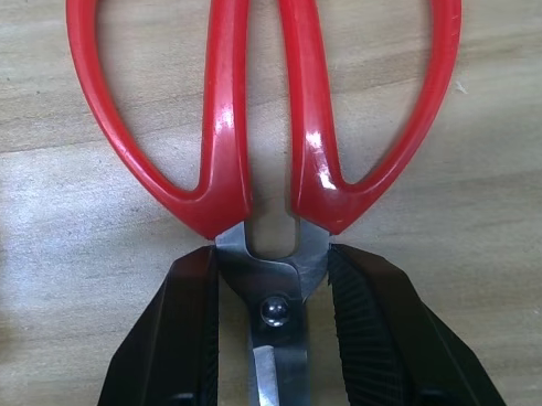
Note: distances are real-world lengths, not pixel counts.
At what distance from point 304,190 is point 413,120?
1.18 inches

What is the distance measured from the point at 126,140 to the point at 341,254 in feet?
0.170

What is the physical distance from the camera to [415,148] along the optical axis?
10.1 cm

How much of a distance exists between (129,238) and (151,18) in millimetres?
51

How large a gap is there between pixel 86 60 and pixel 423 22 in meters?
0.077

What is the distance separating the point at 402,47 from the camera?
10.4 cm

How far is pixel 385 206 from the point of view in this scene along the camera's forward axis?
0.346ft

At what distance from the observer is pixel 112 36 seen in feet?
0.322

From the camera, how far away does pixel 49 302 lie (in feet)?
0.328

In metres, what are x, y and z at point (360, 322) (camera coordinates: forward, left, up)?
(0.077, -0.016, -0.021)

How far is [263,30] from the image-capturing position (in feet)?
0.331

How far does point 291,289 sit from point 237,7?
2.37 inches

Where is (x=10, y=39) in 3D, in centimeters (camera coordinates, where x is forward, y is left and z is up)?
(9.7, 6.0, 3.8)

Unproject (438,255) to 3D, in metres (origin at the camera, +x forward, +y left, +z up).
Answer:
(0.108, -0.040, -0.013)

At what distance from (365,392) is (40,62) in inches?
3.87

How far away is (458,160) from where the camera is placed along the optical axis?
0.107 m

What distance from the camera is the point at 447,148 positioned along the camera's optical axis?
10.7cm

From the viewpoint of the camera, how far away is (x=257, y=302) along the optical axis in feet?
0.299
